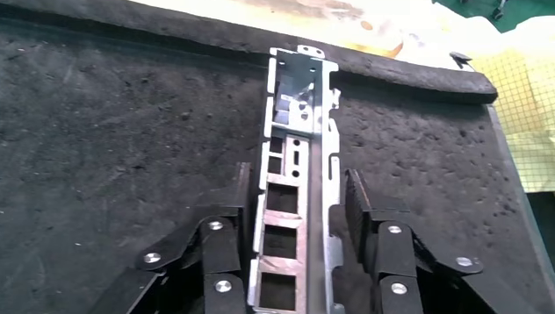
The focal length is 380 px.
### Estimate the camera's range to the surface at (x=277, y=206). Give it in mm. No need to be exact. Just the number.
159

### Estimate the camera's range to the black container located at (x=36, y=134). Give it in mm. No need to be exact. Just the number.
161

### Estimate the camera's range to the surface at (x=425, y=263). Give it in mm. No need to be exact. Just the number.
103

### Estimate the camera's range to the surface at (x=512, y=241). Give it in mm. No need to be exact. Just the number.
199

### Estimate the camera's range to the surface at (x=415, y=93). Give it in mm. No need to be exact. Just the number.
237

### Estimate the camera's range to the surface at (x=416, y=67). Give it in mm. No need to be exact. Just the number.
241

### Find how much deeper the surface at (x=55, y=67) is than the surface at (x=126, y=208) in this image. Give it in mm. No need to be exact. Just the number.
27

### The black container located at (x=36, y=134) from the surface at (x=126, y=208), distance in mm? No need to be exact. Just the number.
51

